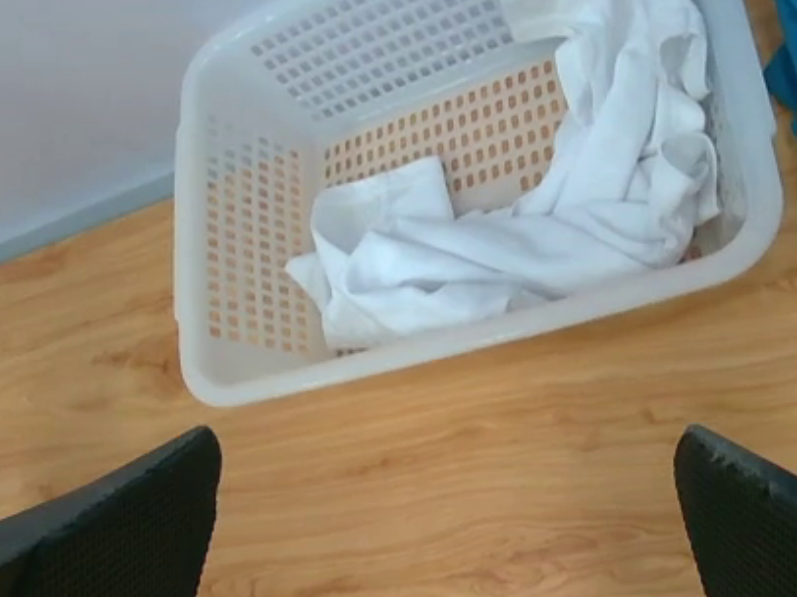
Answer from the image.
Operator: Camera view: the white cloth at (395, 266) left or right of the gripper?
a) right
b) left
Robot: b) left
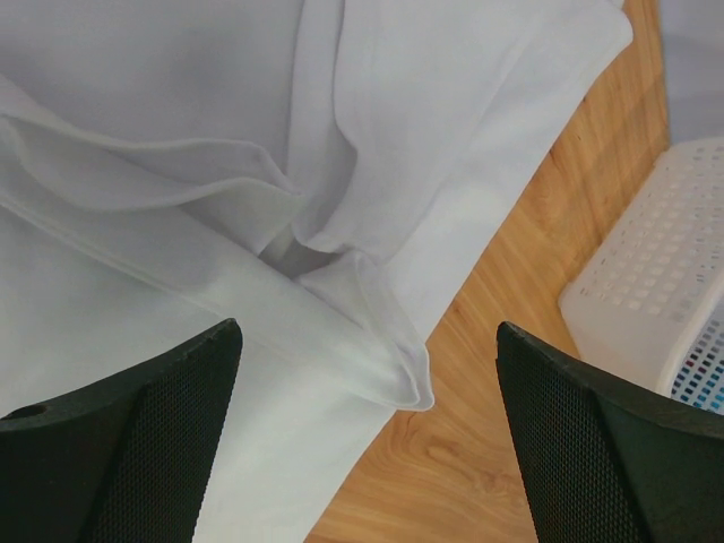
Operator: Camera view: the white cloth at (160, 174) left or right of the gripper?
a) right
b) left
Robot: b) left
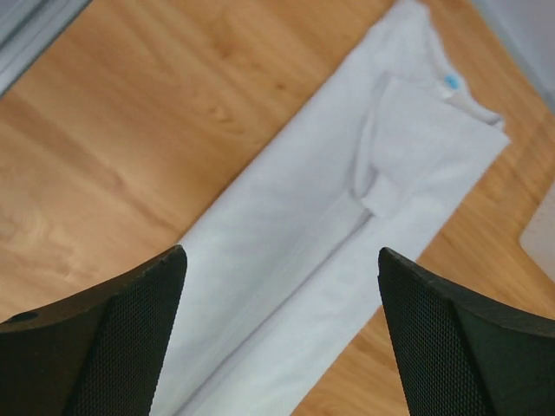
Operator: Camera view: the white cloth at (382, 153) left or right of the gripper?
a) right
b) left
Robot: a) right
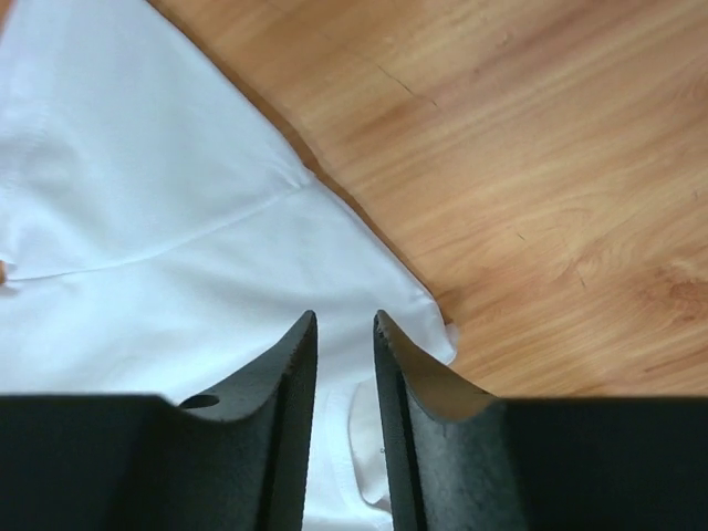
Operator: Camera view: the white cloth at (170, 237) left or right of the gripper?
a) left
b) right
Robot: a) left
